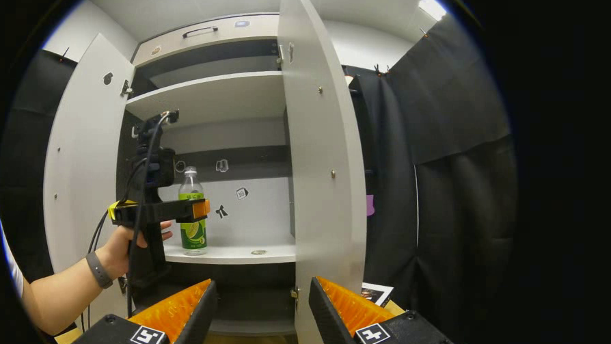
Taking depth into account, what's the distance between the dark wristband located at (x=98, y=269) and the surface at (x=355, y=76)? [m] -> 1.483 meters.
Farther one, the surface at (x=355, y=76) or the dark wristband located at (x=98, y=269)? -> The surface at (x=355, y=76).
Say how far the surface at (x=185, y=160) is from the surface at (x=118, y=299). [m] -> 0.654 meters.
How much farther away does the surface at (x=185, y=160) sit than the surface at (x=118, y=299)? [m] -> 0.470 meters.
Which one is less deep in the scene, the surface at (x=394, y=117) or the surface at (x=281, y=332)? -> The surface at (x=281, y=332).
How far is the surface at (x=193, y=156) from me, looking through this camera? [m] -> 0.749 meters.
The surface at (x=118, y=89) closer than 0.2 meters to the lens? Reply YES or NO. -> NO.
